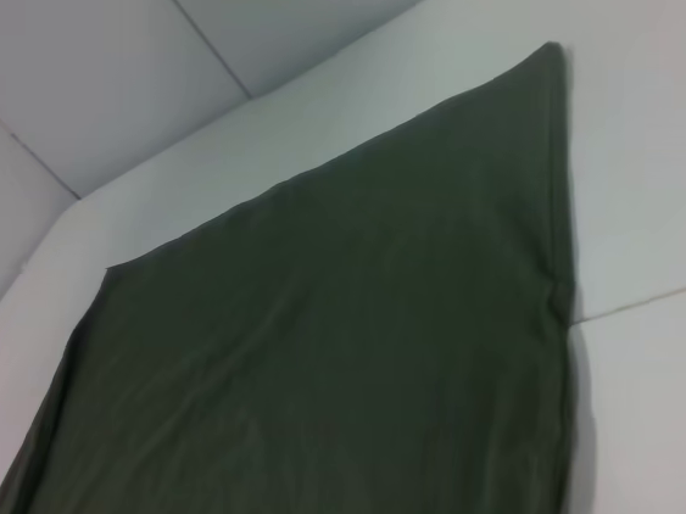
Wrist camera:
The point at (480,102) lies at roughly 589 mm from the camera.
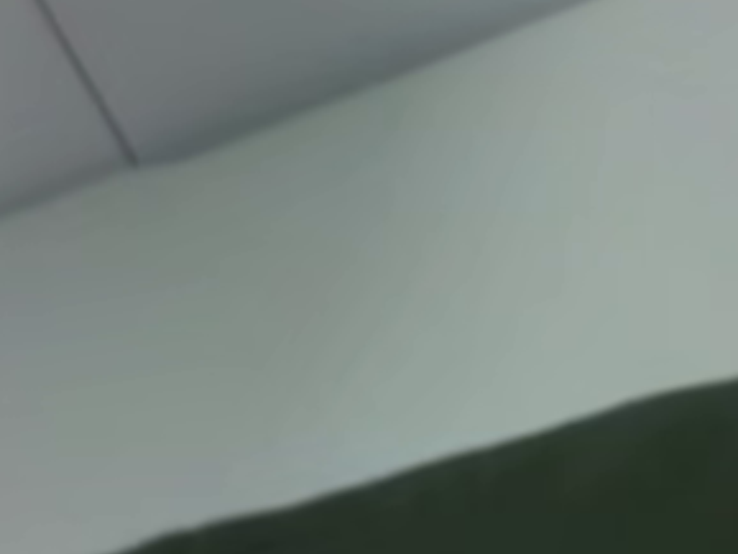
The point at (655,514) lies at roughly 443 mm from the camera.
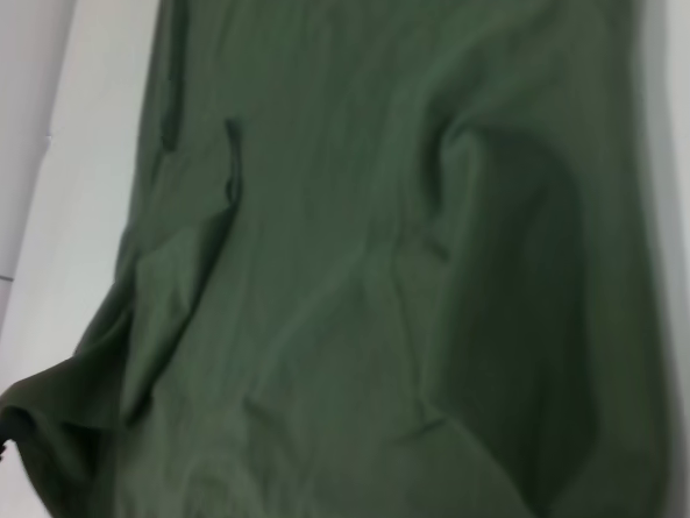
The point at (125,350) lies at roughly 506 mm from the camera.
